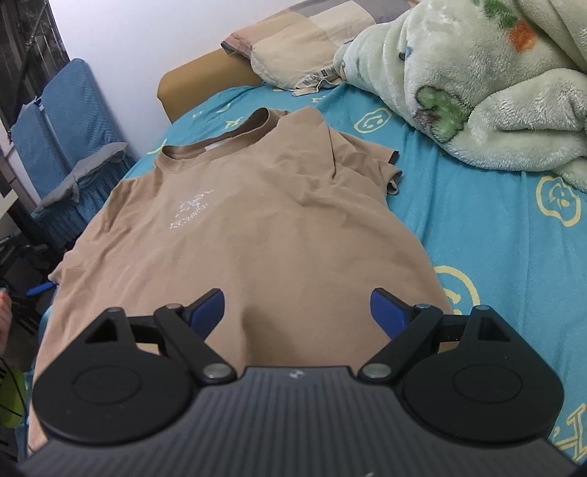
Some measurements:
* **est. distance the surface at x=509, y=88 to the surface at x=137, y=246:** 48.0 cm
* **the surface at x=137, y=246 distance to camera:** 31.3 cm
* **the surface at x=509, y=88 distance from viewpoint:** 19.6 cm
